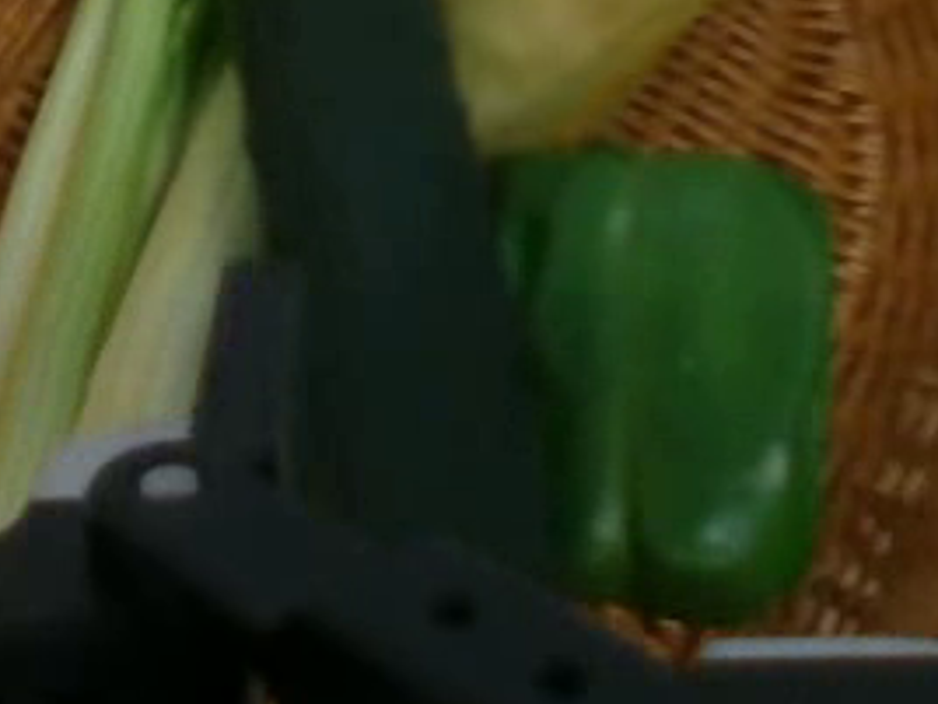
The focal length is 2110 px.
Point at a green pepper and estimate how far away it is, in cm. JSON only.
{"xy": [673, 278], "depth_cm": 36.2}
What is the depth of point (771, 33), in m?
0.448
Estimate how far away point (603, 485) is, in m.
0.353
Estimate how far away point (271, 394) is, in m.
0.151
